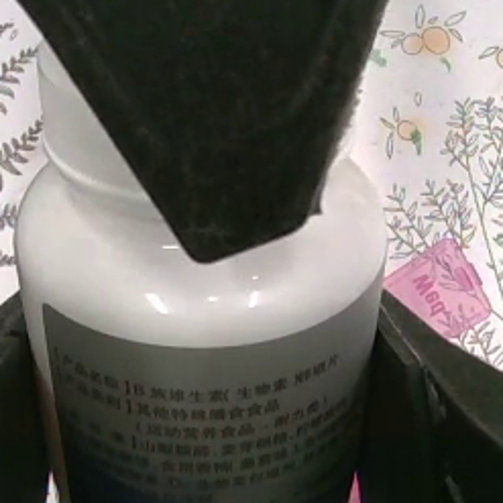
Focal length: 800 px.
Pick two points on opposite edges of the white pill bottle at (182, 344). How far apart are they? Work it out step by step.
True span ≈ 4.5 cm
Edges: (26, 324), (366, 369)
Span in pixels = √((366 − 26)² + (369 − 324)²) = 343 px
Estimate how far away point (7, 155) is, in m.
0.335
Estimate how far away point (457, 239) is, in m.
0.302
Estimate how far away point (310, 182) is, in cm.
7.3
